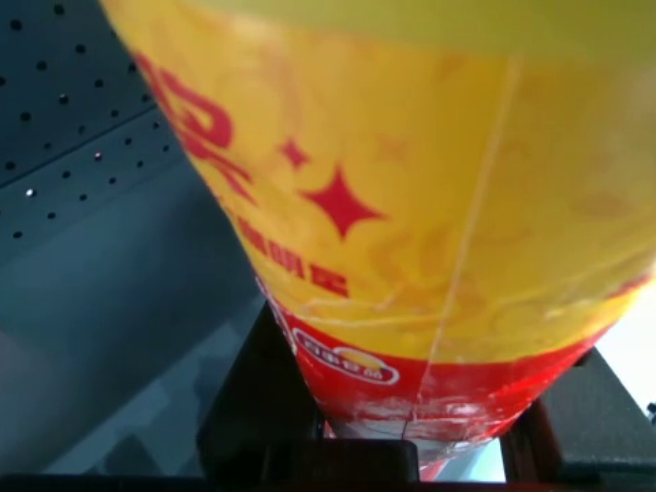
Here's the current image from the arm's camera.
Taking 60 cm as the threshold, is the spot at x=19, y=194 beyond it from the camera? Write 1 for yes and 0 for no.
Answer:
0
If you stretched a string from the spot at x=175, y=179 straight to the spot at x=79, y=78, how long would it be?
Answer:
Around 9.9 cm, point to point.
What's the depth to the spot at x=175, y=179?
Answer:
The spot at x=175, y=179 sits about 38.0 cm away.
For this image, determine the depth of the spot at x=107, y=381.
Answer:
That's 28.1 cm.
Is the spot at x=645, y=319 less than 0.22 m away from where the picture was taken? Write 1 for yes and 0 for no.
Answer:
0
